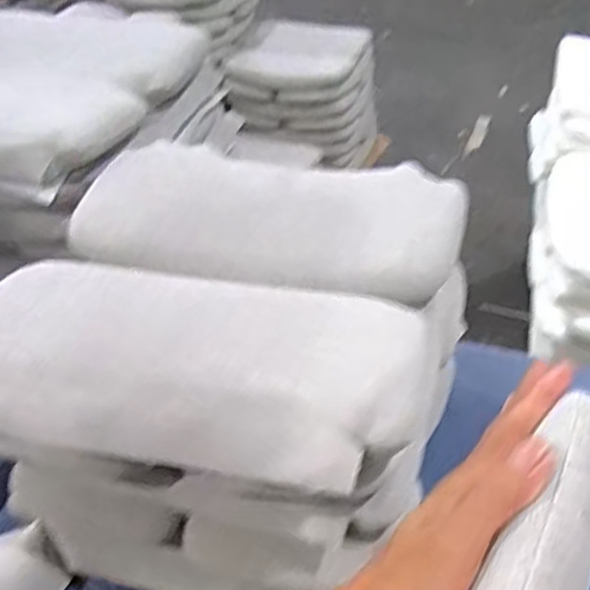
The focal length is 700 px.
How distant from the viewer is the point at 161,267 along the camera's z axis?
2.441ft

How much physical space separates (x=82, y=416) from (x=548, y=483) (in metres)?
0.409

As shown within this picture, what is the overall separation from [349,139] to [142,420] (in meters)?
2.029

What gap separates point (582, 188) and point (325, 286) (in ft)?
3.741

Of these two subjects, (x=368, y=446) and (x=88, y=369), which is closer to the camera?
(x=368, y=446)

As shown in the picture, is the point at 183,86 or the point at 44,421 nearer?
the point at 44,421

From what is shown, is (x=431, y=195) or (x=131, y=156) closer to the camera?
(x=431, y=195)

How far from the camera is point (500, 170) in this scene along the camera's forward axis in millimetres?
2758

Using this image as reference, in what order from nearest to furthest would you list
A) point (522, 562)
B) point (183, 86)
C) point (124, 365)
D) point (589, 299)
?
point (522, 562)
point (124, 365)
point (183, 86)
point (589, 299)

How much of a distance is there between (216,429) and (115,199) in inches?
15.08

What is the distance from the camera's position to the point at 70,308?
2.178 ft

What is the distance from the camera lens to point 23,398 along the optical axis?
60.0cm

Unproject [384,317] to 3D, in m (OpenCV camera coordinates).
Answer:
(0.082, 0.021, 0.636)

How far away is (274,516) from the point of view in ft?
2.012

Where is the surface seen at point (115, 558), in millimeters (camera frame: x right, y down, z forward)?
(-190, 278, 724)

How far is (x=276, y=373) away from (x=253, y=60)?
1993mm

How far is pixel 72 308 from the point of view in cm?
66.4

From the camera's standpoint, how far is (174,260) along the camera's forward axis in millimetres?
749

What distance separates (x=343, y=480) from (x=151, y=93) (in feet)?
2.311

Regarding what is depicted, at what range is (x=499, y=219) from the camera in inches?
103.48

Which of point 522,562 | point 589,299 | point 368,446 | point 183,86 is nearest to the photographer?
point 522,562

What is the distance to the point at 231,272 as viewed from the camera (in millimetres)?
737

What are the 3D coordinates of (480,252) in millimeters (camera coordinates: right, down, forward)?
(695, -157, 2619)
